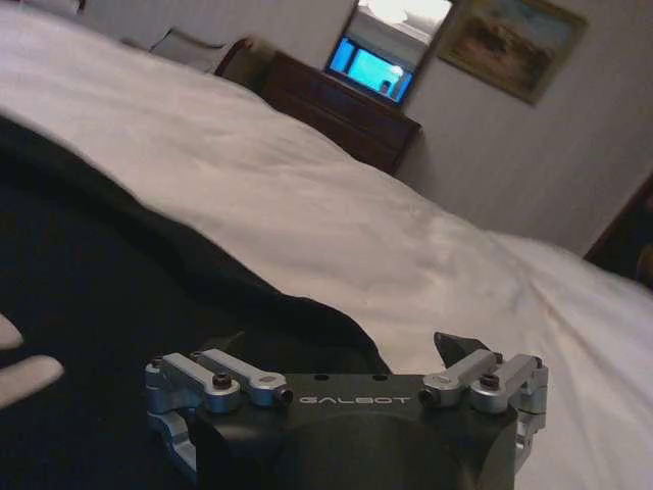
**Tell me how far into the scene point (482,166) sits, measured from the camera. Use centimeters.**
307.9 centimeters.

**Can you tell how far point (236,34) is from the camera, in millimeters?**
It's roughly 3295 millimeters from the lens.

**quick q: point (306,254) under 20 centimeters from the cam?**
No.

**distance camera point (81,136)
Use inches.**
Its depth is about 14.0 inches.

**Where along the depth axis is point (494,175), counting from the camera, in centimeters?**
Depth: 306.8 centimeters.

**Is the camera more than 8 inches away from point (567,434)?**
Yes.

